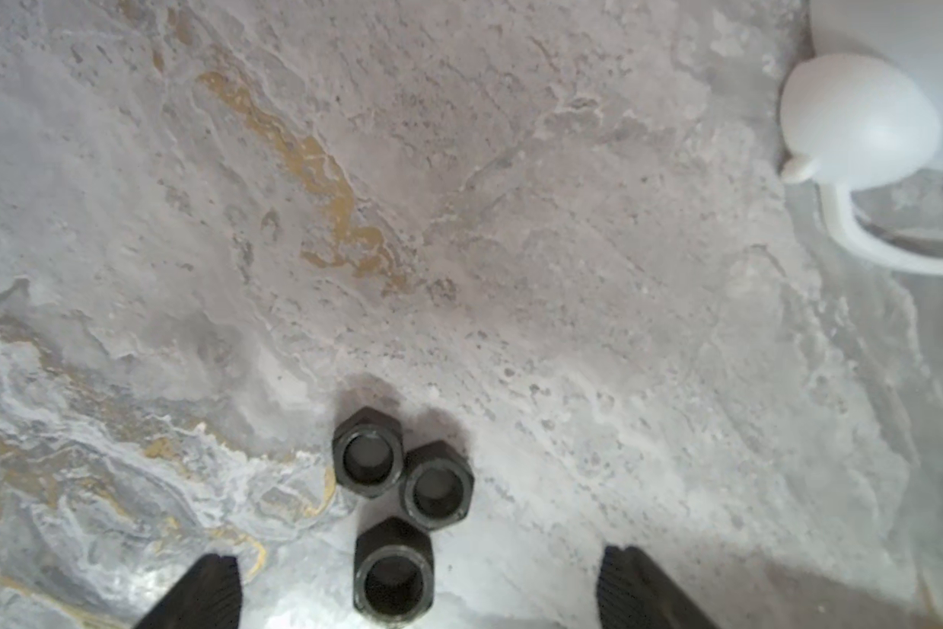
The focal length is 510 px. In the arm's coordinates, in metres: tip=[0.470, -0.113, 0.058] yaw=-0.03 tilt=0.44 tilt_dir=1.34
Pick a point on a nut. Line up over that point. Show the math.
Nut: pixel (395, 550)
Going straight down, the gripper lands at: (408, 487)
Offset right in the image ≈ -0.004 m
Offset up in the image ≈ -0.016 m
Image right, in the arm's axes = (cos(yaw), sin(yaw)) = (cos(-0.03), sin(-0.03)) = (1.000, -0.030)
Image up, in the arm's axes = (-sin(yaw), cos(yaw)) = (0.030, 1.000)
Move = offset right * image right + offset up * image up = -0.004 * (1.000, -0.030) + (-0.016) * (0.030, 1.000) = (-0.004, -0.016) m
New position = tip + move = (0.470, -0.113) + (-0.004, -0.016) = (0.466, -0.129) m
Length of the move = sqrt((-0.004)^2 + (-0.016)^2) = 0.016 m
Lined up already (within 0.02 m)? 0.016 < 0.02, so yes
